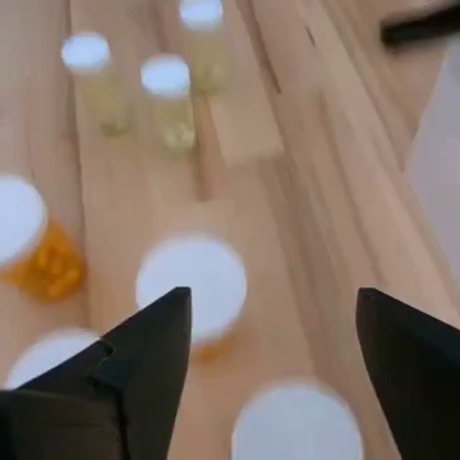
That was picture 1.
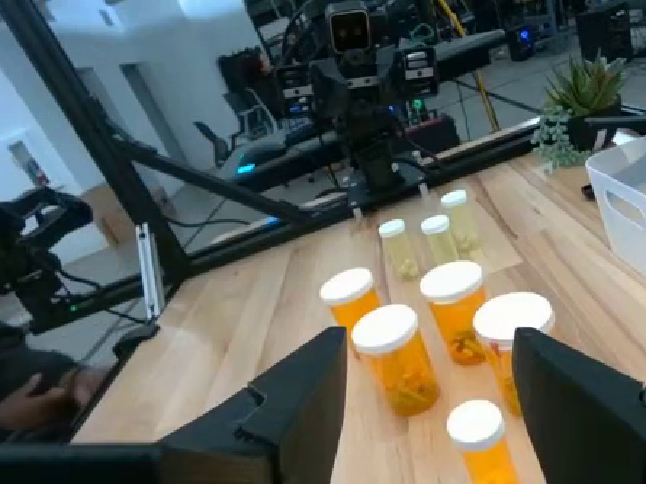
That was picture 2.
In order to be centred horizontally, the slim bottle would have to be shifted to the left.
